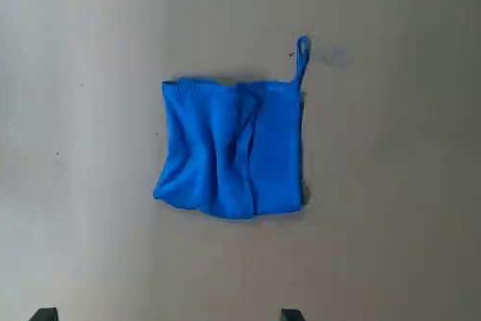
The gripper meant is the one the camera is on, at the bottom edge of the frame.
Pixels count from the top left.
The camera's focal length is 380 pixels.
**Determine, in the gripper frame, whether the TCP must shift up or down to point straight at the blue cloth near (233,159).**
up

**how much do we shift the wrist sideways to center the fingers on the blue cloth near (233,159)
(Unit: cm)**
5.1 to the right

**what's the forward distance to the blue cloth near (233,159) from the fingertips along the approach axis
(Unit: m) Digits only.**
0.256

